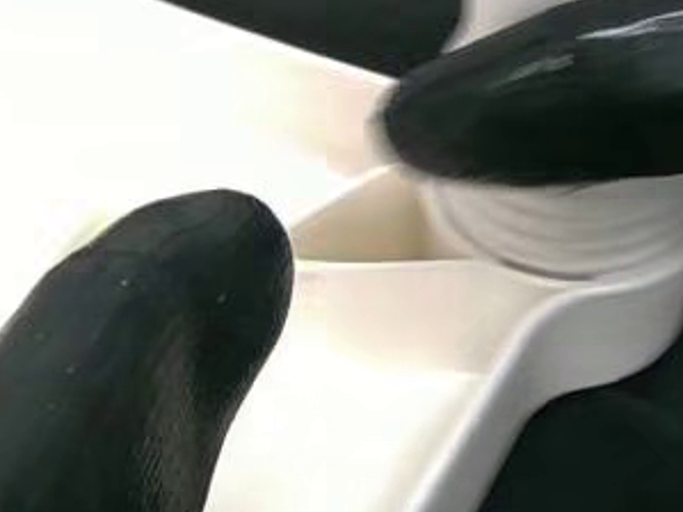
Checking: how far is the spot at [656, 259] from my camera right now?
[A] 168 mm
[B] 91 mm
[A] 168 mm
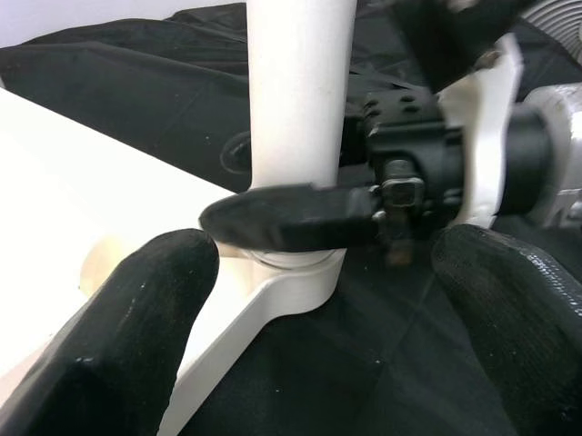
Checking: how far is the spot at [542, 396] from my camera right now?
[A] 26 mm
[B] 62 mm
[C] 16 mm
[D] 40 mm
[B] 62 mm
